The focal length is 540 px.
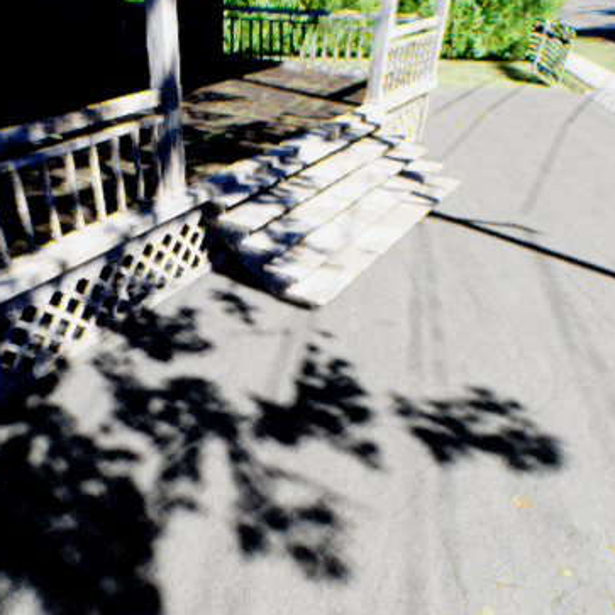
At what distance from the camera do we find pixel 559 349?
18.7 feet

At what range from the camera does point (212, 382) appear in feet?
15.8

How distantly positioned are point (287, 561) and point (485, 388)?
257 centimetres

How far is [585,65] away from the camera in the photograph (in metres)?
19.6

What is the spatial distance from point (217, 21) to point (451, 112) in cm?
580

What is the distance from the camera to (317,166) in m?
7.63

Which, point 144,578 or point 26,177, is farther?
point 26,177

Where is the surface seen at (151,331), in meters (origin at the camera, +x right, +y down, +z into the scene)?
(-1.61, 0.25, 5.42)

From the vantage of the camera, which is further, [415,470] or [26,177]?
[26,177]

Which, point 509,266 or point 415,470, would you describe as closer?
point 415,470

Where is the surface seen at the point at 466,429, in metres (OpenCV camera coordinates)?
(1.27, 1.02, 4.58)

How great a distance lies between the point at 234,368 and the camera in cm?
501

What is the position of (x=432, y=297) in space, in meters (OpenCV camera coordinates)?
(1.36, -0.07, 6.43)

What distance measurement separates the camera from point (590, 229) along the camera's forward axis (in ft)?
27.4

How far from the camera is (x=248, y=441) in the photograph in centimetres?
421

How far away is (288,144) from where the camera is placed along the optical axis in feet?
24.3

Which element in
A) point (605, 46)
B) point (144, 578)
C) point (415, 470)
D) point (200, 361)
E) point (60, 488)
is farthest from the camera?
point (605, 46)

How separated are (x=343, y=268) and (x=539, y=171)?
5.64 meters

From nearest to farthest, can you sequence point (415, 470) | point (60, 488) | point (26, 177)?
1. point (60, 488)
2. point (415, 470)
3. point (26, 177)

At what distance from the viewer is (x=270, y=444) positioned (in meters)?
4.21

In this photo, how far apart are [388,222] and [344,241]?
1.30 meters

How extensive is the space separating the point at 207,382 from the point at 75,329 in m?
1.65

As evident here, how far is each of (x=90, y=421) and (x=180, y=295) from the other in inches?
84.9
